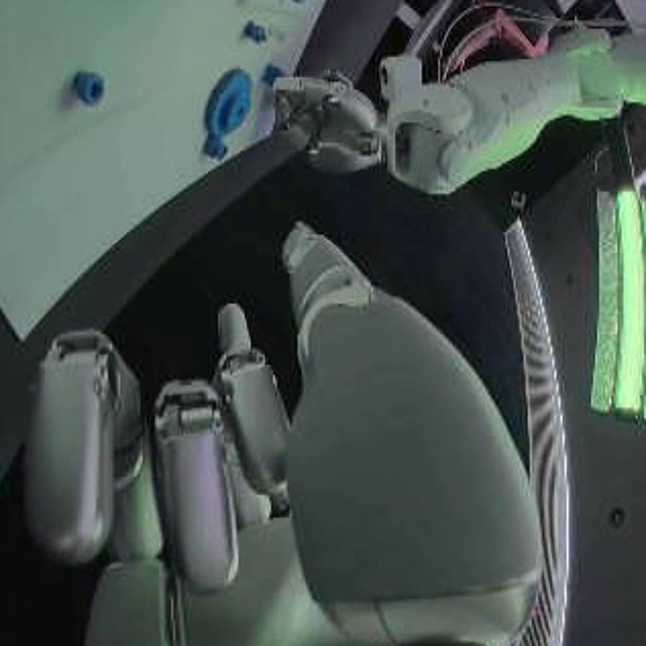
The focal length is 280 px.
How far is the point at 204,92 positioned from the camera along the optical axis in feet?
0.667

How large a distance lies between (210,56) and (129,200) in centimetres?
11.9

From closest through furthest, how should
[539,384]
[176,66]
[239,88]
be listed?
1. [176,66]
2. [239,88]
3. [539,384]

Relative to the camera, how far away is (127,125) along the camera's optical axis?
146 mm

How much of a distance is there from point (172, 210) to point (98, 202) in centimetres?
12.3

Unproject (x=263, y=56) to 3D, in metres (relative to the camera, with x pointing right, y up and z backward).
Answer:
(-0.061, 0.231, -0.242)

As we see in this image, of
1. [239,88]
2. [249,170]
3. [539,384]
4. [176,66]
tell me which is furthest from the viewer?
[539,384]

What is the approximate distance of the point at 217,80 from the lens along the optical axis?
0.677 ft

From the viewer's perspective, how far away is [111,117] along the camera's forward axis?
12.9 centimetres

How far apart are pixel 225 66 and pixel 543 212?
3.497 m

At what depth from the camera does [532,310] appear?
2.184 meters

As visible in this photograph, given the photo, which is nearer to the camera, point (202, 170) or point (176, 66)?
point (176, 66)

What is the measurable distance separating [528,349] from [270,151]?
254.5 cm

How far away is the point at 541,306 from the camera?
6.890ft

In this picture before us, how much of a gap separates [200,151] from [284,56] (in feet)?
0.464

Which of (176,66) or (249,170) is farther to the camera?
(249,170)

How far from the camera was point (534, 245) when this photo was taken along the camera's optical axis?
242.6 centimetres

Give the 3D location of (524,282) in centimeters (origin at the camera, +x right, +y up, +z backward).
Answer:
(208.4, 37.5, -241.0)

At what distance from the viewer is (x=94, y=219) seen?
163 millimetres

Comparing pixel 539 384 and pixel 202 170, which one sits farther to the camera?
pixel 539 384

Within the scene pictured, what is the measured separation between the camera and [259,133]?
0.365 meters

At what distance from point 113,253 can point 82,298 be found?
0.149ft

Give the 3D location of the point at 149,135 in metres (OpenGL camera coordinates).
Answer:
(-0.135, 0.122, -0.174)
